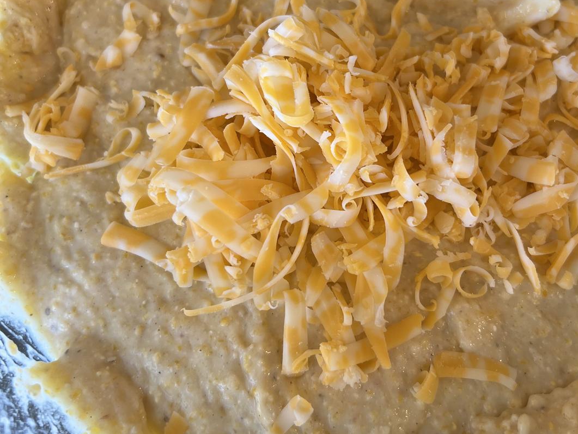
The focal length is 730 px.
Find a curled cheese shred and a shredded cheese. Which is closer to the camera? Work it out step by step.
Curled cheese shred: at (129, 35), depth ≈ 24.1 cm
Shredded cheese: at (289, 419), depth ≈ 21.2 cm
Comparison: 21.2 < 24.1
Closer: shredded cheese
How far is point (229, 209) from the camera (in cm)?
20.3
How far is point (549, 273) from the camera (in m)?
0.228
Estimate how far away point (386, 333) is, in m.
0.214
